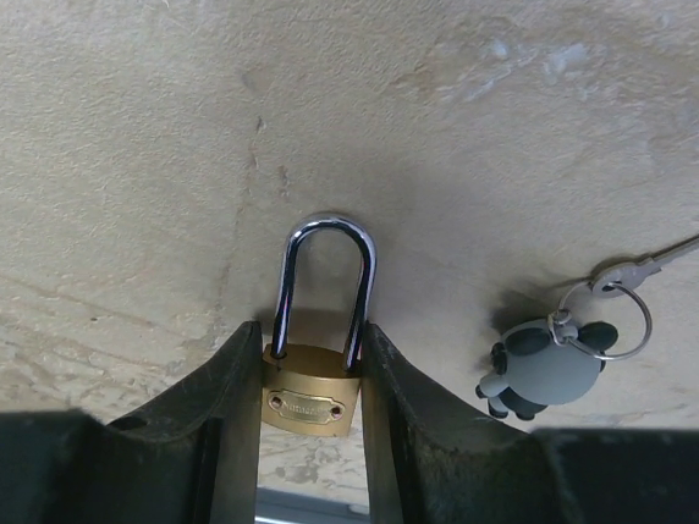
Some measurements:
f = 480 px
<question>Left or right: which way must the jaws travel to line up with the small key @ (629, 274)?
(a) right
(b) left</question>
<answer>a</answer>
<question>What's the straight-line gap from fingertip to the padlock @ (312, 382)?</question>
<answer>0.8 in</answer>
